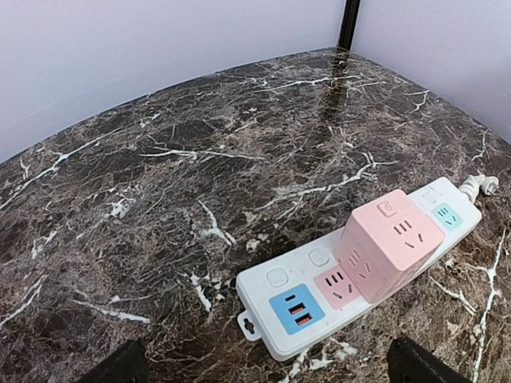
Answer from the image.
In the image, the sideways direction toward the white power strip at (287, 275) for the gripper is right.
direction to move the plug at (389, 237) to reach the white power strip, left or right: left
